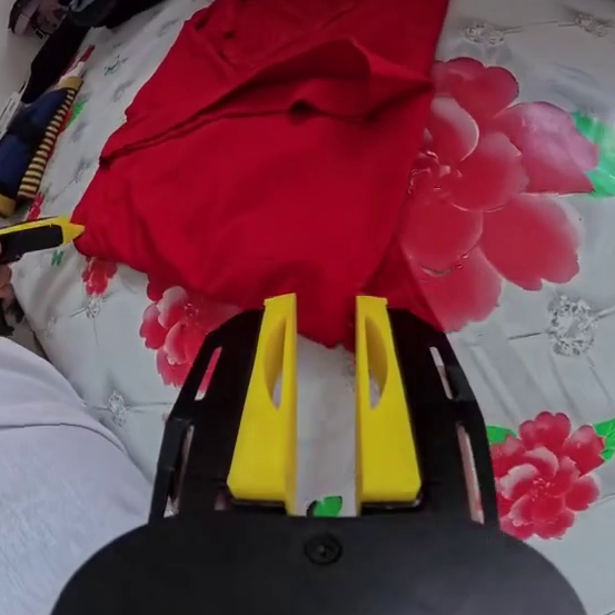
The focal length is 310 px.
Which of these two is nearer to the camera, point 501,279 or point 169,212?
point 501,279

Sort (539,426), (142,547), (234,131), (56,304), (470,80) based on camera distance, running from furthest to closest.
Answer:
(56,304)
(234,131)
(470,80)
(539,426)
(142,547)

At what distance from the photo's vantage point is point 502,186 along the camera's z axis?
15.0cm

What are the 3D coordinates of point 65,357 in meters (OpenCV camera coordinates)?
(-0.284, 0.059, 0.298)

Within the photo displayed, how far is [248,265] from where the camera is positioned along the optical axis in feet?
0.634

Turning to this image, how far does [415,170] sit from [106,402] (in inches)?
12.77

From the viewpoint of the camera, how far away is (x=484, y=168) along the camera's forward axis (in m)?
0.155

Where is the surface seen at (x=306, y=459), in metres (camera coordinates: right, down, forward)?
(-0.001, 0.093, 0.177)

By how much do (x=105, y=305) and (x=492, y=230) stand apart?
1.080ft

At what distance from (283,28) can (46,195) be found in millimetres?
468

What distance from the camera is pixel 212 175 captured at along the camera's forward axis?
22.0 centimetres

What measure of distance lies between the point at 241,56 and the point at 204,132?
0.101m

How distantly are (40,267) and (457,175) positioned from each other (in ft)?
1.714

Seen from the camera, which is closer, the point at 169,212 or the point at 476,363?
the point at 476,363

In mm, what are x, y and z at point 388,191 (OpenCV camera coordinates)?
(48, -68, 172)

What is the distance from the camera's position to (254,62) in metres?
0.235

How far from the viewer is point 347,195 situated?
18.2 cm

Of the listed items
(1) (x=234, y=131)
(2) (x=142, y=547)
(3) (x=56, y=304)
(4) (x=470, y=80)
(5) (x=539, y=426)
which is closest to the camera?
(2) (x=142, y=547)

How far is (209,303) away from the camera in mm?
221

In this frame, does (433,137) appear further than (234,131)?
No

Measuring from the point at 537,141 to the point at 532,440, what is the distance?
0.566ft

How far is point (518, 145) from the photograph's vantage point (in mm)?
147

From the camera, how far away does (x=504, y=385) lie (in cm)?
14.0
